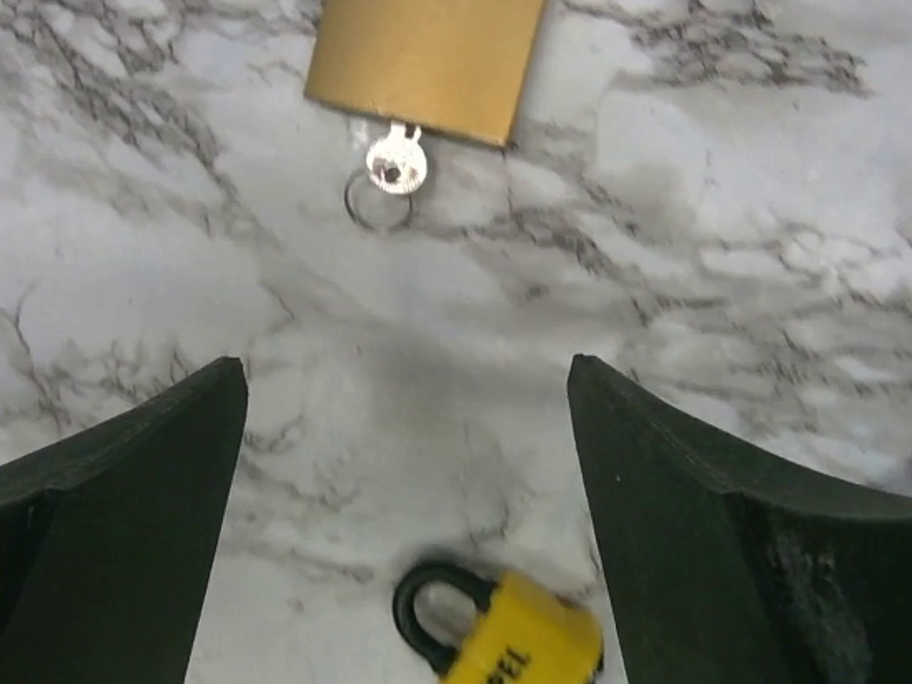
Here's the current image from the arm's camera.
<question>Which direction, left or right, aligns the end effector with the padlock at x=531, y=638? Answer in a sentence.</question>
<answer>Compared with the jaws, the padlock at x=531, y=638 is off to the right.</answer>
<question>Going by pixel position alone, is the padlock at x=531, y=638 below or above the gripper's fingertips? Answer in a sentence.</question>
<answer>The padlock at x=531, y=638 appears below the gripper's fingertips in the picture.</answer>
